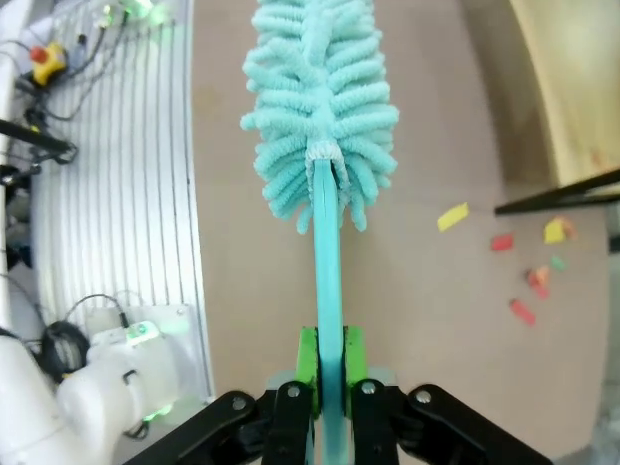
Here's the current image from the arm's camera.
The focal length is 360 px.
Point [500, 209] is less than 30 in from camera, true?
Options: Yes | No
Yes
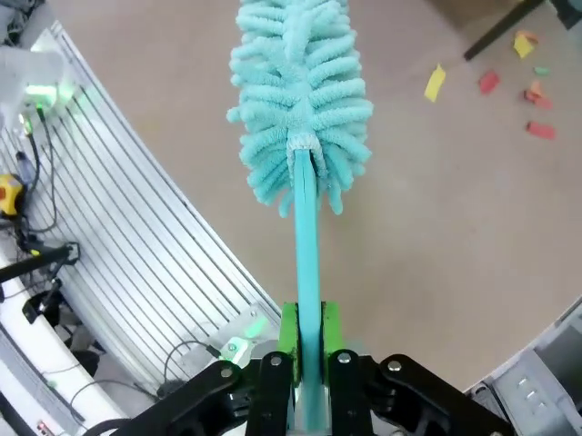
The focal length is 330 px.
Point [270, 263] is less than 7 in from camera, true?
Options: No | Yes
No
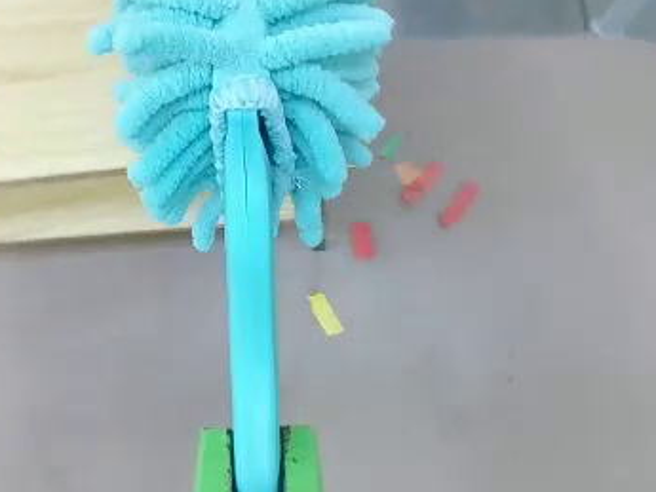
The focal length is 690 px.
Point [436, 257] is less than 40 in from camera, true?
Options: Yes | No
Yes
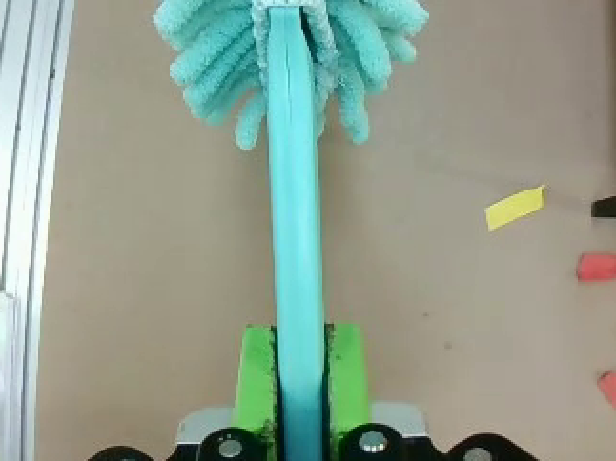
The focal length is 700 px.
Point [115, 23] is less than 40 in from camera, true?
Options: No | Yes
Yes
